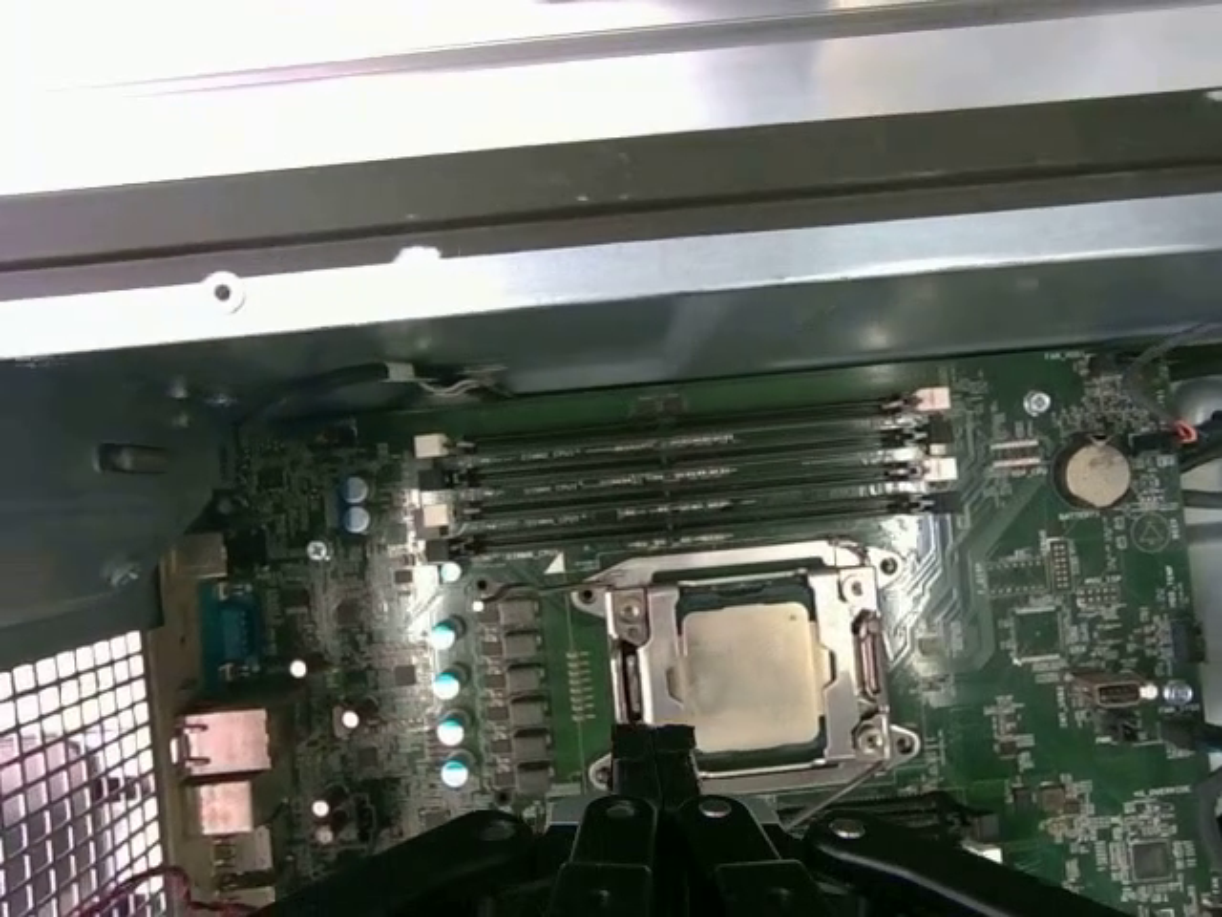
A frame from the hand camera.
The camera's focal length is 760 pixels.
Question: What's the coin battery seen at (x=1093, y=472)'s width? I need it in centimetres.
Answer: I'd put it at 2.3 centimetres.

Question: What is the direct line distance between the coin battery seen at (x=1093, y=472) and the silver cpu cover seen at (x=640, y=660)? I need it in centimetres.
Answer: It's about 15.0 centimetres.

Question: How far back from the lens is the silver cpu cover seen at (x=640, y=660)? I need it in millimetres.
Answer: Depth: 228 millimetres.

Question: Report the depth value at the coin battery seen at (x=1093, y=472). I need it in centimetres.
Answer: Its depth is about 23.1 centimetres.

